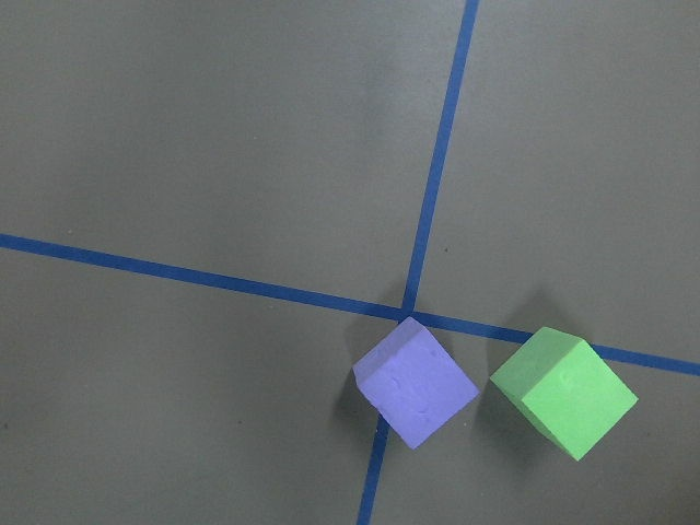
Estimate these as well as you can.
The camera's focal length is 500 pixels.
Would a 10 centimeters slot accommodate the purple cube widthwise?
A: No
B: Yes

B

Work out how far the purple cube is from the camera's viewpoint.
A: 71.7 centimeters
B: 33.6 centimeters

B

